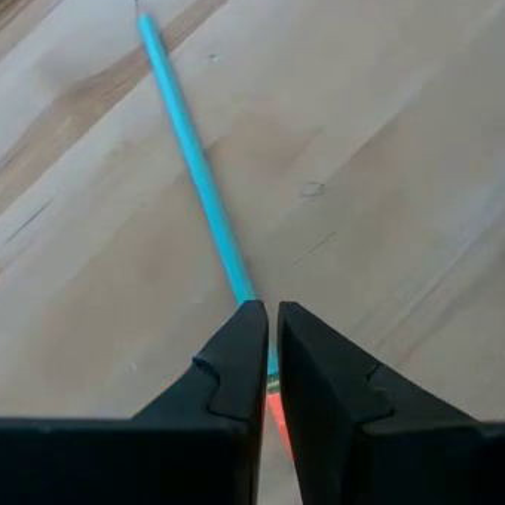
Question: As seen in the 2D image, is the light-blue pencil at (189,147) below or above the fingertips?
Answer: above

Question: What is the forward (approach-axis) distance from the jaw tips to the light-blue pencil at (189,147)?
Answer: 0.094 m

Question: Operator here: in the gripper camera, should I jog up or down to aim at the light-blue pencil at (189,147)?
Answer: up

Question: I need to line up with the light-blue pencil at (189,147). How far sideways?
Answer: left 0.029 m

